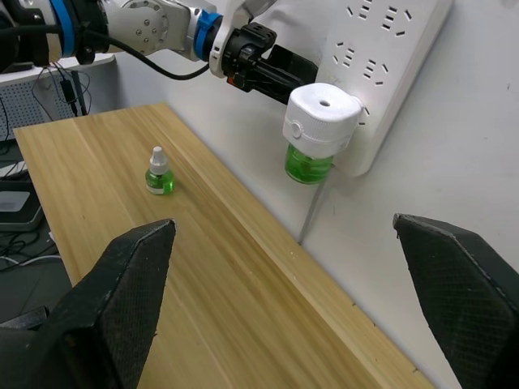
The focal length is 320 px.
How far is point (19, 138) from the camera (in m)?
0.551
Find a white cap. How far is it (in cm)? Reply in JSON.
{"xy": [321, 117], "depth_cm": 25.3}
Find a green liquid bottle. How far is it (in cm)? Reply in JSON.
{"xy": [159, 176], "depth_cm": 48.8}
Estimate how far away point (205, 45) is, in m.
0.331
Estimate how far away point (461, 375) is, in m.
0.070
